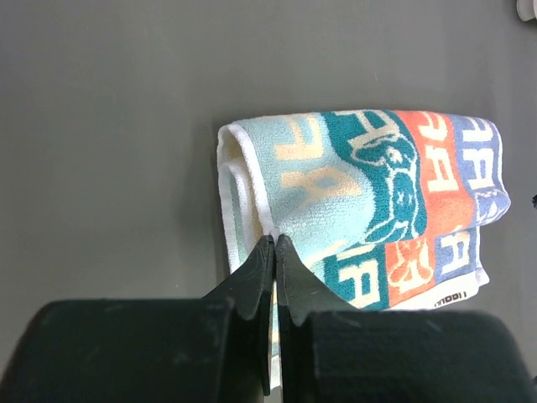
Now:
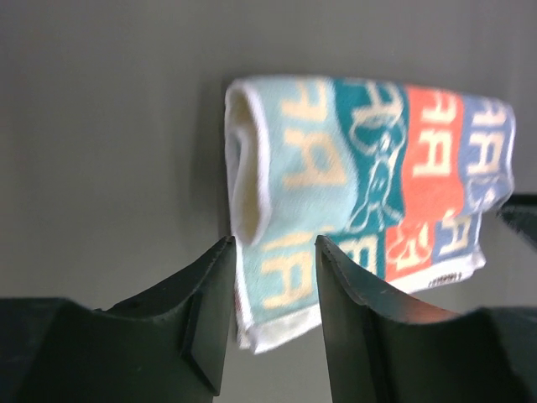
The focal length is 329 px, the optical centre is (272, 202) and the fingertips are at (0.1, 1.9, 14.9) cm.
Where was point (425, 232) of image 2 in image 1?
[426, 252]
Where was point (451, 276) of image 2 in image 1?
[456, 296]
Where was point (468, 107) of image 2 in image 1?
[456, 124]
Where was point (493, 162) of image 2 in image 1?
[487, 177]
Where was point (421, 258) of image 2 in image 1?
[424, 278]
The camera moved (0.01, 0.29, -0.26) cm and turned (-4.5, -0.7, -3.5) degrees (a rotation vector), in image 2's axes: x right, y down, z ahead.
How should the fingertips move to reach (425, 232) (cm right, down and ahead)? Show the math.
In image 1: (426, 252)
Lens distortion: small
With the camera's turn undone = (426, 252) rotated by (4.5, 0.7, 3.5) degrees = (427, 235)
Disparity in y = 235 - 232 = 3 px, too small to triangulate
Depth ~ 28.2 cm
Right of the camera ~ 13.2 cm
Down from the camera ~ 2.7 cm
Offset = (right, down, depth) - fingertips = (13.2, 2.7, 28.2) - (0.1, 1.9, 14.9) = (13.1, 0.8, 13.3) cm
Would closing now pinch that exact spot? no
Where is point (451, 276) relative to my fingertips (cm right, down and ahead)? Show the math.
In image 1: (456, 296)
Lens distortion: small
With the camera's turn undone = (456, 296) rotated by (4.5, 0.7, 3.5) degrees = (452, 280)
Disparity in y = 280 - 276 = 4 px, too small to triangulate
Depth ~ 31.0 cm
Right of the camera ~ 17.1 cm
Down from the camera ~ 7.1 cm
Offset = (right, down, depth) - fingertips = (17.1, 7.1, 31.0) - (0.1, 1.9, 14.9) = (17.0, 5.2, 16.1) cm
Would closing now pinch that exact spot? no
